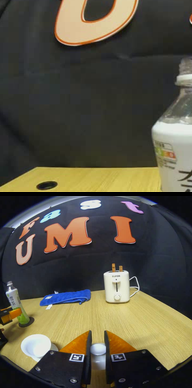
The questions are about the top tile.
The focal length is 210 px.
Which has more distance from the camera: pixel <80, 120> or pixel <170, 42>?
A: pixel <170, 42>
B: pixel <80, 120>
B: pixel <80, 120>
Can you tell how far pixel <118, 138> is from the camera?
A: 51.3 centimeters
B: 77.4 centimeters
A: 51.3 centimeters
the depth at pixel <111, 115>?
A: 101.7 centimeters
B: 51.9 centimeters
B: 51.9 centimeters
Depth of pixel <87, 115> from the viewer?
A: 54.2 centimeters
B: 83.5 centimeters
A: 54.2 centimeters
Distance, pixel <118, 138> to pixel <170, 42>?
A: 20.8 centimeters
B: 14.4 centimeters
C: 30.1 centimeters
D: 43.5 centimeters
C: 30.1 centimeters
